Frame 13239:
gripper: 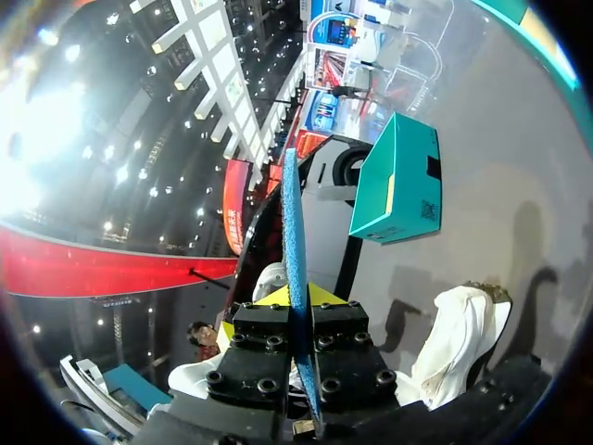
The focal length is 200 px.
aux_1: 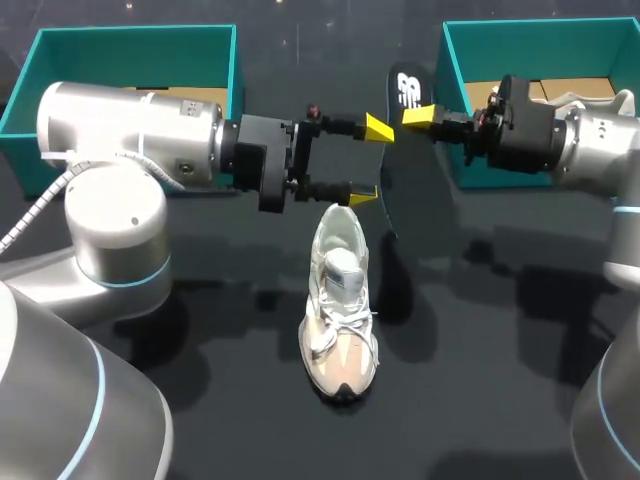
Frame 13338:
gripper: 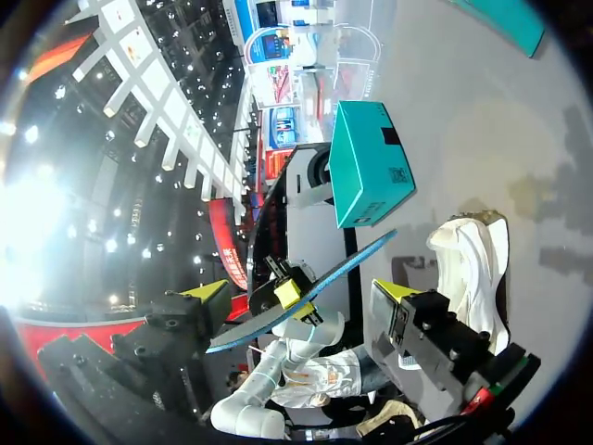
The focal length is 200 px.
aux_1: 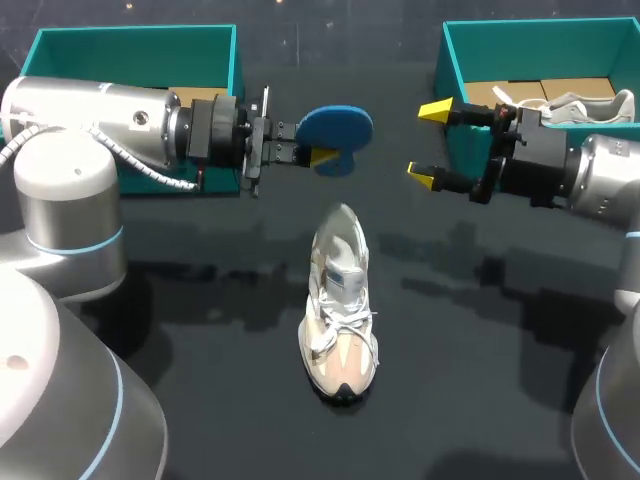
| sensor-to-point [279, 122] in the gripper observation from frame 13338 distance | 7.3 m. |
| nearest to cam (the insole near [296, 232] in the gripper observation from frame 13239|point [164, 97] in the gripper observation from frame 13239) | The insole near [296, 232] in the gripper observation from frame 13239. |
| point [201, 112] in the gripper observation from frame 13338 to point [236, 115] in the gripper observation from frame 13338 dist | 1.6 m. |
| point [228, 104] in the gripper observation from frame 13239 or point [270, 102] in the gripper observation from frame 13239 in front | Point [228, 104] in the gripper observation from frame 13239. |
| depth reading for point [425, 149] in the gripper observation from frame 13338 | 0.3 m. |
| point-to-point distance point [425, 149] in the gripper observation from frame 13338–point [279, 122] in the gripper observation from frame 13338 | 7.8 m. |
